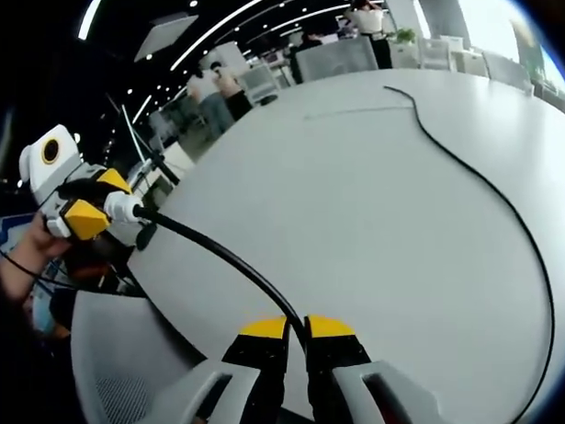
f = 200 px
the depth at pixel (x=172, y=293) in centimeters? 28.2
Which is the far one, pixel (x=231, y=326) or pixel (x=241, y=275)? pixel (x=241, y=275)
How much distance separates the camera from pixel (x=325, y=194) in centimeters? 27.7
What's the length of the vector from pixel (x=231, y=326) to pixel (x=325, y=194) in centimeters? 21.9
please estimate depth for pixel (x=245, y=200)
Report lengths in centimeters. 35.7
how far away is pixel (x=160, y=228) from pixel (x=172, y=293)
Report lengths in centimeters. 26.9
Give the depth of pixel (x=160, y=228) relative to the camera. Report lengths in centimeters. 47.8
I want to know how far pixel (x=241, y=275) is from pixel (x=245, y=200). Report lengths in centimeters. 15.3
